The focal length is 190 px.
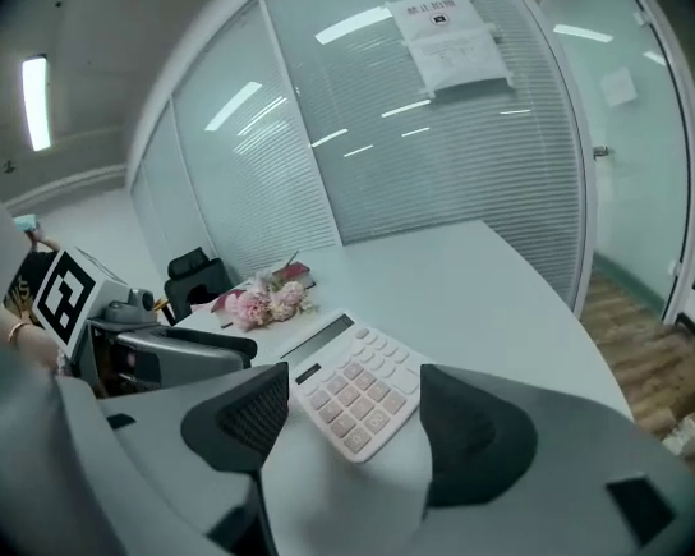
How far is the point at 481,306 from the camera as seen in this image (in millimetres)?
244

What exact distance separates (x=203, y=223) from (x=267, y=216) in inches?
29.26

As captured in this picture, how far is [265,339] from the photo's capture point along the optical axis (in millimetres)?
344

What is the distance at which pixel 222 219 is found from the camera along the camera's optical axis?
1219mm

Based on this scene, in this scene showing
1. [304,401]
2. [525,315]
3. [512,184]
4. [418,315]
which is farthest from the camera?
[512,184]

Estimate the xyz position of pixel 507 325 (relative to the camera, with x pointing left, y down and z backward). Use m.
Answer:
(-0.197, 0.060, -0.195)

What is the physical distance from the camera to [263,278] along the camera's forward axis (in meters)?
0.37

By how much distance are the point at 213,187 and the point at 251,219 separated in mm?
431

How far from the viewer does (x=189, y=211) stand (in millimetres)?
1357

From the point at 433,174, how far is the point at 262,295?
2.415ft

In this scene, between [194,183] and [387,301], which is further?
[194,183]

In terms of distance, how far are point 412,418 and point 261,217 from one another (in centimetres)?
119.0

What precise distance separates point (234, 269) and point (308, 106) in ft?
4.05

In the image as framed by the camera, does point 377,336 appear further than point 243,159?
No

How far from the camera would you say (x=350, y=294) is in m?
0.41

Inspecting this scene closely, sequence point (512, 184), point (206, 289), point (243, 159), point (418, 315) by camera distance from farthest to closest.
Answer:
point (206, 289) > point (243, 159) > point (512, 184) > point (418, 315)

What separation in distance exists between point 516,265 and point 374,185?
0.64 meters

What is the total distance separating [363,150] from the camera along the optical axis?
0.72 m

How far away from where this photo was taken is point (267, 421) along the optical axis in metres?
0.07

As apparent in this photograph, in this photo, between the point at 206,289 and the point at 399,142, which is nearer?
the point at 399,142

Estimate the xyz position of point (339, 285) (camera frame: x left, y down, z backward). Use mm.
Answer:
(21, 19, -479)

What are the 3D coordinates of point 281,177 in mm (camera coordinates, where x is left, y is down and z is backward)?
(343, -523, -901)

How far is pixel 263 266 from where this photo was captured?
48.82 inches
